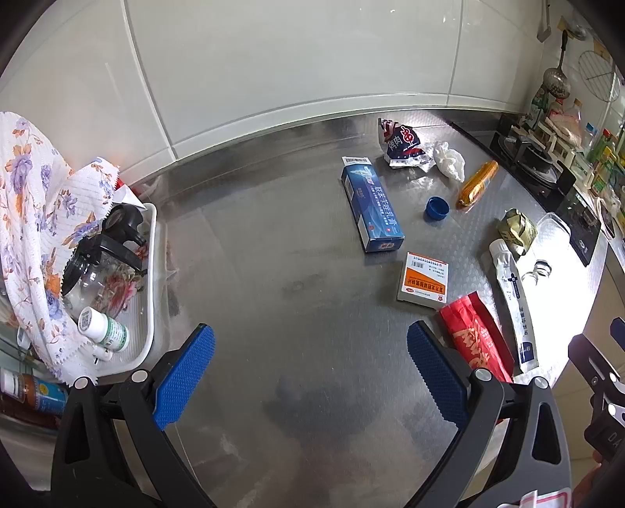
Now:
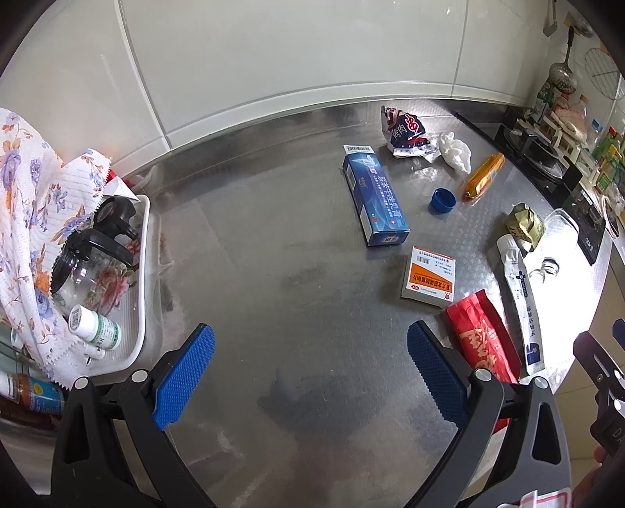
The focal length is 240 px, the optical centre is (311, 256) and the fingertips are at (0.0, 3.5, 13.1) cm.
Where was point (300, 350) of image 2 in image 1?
[302, 351]
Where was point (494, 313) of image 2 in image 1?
[486, 313]
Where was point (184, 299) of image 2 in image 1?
[190, 305]
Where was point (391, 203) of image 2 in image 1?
[387, 211]
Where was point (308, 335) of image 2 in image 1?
[309, 337]
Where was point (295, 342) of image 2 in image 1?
[296, 343]
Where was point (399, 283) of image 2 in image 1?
[395, 286]
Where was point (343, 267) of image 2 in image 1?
[342, 272]
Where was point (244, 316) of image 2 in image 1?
[247, 320]
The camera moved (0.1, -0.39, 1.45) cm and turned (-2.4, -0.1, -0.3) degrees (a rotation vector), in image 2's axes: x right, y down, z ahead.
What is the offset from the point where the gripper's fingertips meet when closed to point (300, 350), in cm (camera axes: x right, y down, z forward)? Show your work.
In image 1: (302, 351)
Lens distortion: too large to triangulate
Estimated depth ≈ 19.7 cm
Right of the camera ≈ -0.9 cm
Down from the camera ≈ 8.1 cm
From the fingertips = (right, down, depth) - fingertips = (-0.9, 8.1, 19.7) - (0.0, 3.5, 13.1) = (-0.9, 4.6, 6.6) cm
Is that point where the fingertips would close? no
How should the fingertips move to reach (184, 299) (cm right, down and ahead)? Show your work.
In image 1: (190, 305)
Lens distortion: too large to triangulate
Estimated depth ≈ 22.6 cm
Right of the camera ≈ -13.3 cm
Down from the camera ≈ 4.6 cm
From the fingertips = (right, down, depth) - fingertips = (-13.3, 4.6, 22.6) - (0.0, 3.5, 13.1) = (-13.3, 1.1, 9.5) cm
Is that point where the fingertips would close? no
